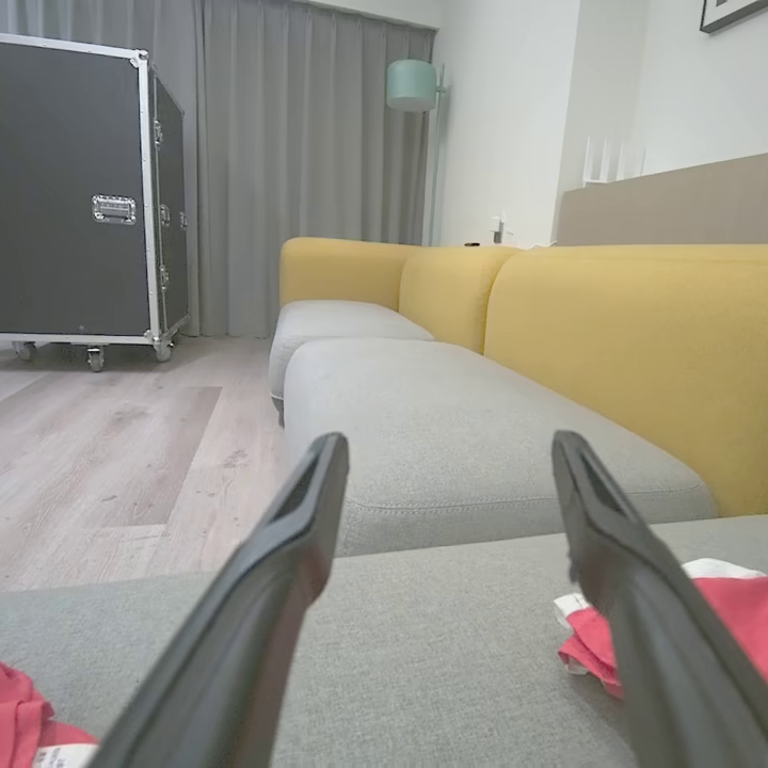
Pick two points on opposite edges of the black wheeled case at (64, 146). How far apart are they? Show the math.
Real span ~ 116.2 cm
Edge pixels: (60, 40), (72, 344)
Span in the image = sqrt((72 - 60)**2 + (344 - 40)**2) = 304 px
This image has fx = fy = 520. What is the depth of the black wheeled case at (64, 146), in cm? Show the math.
Distance = focal length * real span / span in the image = 520 * 116.2 / 304 = 198.8 cm
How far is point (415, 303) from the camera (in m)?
2.415
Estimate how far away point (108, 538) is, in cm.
105.3
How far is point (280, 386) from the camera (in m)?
1.720
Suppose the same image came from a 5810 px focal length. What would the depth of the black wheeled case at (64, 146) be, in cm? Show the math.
Distance = focal length * real span / span in the image = 5810 * 116.2 / 304 = 2220.8 cm
